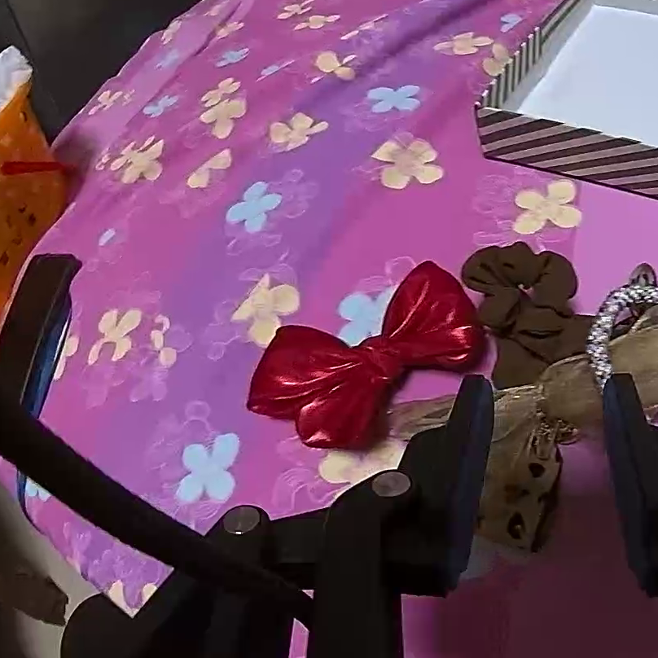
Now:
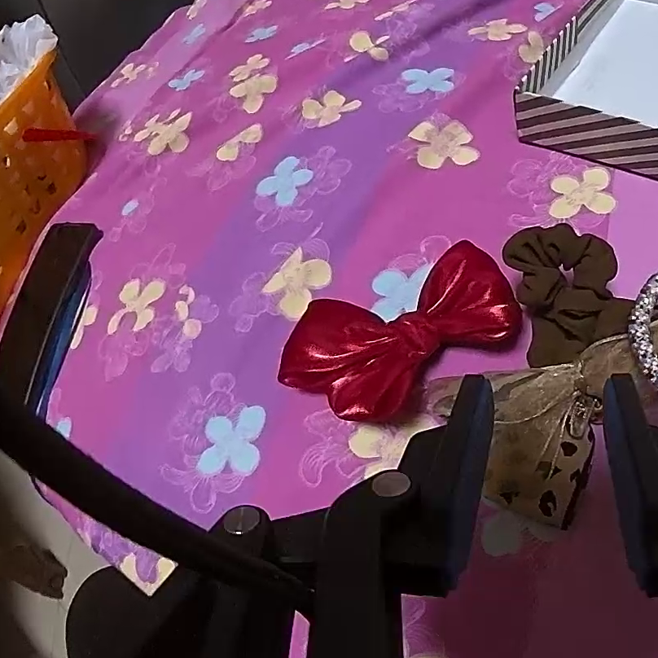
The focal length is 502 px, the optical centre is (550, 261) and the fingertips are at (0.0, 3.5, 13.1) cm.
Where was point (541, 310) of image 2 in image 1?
[504, 331]
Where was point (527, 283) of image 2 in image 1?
[487, 304]
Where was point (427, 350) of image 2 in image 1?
[390, 375]
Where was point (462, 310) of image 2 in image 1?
[426, 333]
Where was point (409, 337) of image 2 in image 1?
[372, 362]
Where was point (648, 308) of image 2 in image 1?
[607, 327]
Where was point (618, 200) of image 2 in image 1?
[584, 213]
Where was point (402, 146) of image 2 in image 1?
[367, 167]
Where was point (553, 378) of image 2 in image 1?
[514, 400]
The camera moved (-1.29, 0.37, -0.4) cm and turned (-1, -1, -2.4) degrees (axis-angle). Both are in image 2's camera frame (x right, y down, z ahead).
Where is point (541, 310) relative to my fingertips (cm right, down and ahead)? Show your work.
In image 1: (504, 331)
Lens distortion: small
Corrected for the turn = (504, 331) rotated by (1, 1, 2.4) degrees = (510, 320)
Shift in x = 510 - 541 = -31 px
Pixels from centre = 510 - 550 = -40 px
Depth = (focal length * move right - pixels from centre * move ahead) / shift = (502 * (-1.29) - (-40) * (-0.4)) / (-31) = (-647.58 - 16) / (-31) = -663.58 / (-31) = 21.4 cm
Right of the camera = (x - centre x) * depth / focal length = (541 - 550) * 21.4 / 502 = -0.4 cm
Down from the camera = (y - centre y) * depth / focal length = (310 - 261) * 21.4 / 502 = 2.1 cm
From the fingertips = (right, down, depth) - fingertips = (-0.4, 2.1, 21.4) - (0.0, 3.5, 13.1) = (-0.4, -1.4, 8.3) cm
Between the fingers? no
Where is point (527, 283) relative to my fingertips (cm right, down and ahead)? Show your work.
In image 1: (487, 304)
Lens distortion: small
Corrected for the turn = (487, 304) rotated by (1, 1, 2.4) degrees = (494, 293)
Shift in x = 494 - 527 = -33 px
Pixels from centre = 494 - 550 = -56 px
Depth = (focal length * move right - pixels from centre * move ahead) / shift = (502 * (-1.29) - (-56) * (-0.4)) / (-33) = (-647.58 - 22.4) / (-33) = -669.98 / (-33) = 20.3 cm
Right of the camera = (x - centre x) * depth / focal length = (527 - 550) * 20.3 / 502 = -0.9 cm
Down from the camera = (y - centre y) * depth / focal length = (283 - 261) * 20.3 / 502 = 0.9 cm
From the fingertips = (right, down, depth) - fingertips = (-0.9, 0.9, 20.3) - (0.0, 3.5, 13.1) = (-0.9, -2.6, 7.2) cm
Between the fingers? no
